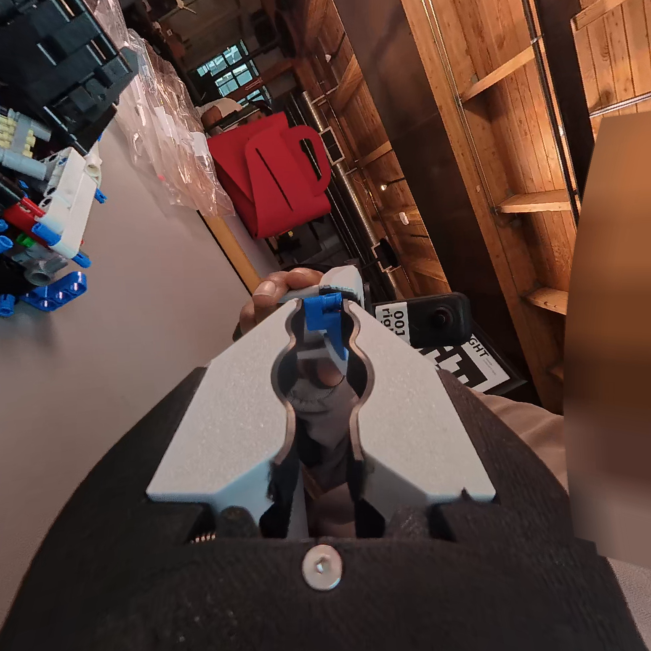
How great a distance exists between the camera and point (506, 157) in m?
3.93

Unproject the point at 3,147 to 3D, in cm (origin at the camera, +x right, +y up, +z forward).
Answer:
(-13.1, 7.2, 14.0)

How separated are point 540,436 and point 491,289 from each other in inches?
179.27

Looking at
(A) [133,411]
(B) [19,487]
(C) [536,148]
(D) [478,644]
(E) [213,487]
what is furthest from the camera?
(C) [536,148]

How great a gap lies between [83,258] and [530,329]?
16.957 feet

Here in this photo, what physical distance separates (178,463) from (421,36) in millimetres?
4671

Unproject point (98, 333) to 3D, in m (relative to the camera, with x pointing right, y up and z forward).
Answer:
(-0.124, -0.005, 0.185)

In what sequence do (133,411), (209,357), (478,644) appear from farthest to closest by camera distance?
(209,357) → (133,411) → (478,644)

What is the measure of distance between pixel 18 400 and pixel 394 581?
14.4 centimetres

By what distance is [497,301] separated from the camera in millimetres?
4472

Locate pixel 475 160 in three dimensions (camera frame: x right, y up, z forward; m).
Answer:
(1.701, 1.846, 3.918)

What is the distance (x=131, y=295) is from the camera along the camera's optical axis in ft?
0.79

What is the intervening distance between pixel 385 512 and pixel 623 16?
364.7 centimetres

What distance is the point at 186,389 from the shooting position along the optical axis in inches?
3.43

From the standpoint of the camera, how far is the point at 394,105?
4274 mm

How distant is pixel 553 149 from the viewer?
10.891 ft

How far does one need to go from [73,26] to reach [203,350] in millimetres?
218

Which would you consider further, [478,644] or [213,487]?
[213,487]

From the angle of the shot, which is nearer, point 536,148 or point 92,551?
point 92,551

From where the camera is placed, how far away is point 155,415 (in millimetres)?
80

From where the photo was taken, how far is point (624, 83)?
98.68 inches

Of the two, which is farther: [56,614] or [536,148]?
[536,148]

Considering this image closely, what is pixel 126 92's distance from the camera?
1.359 ft
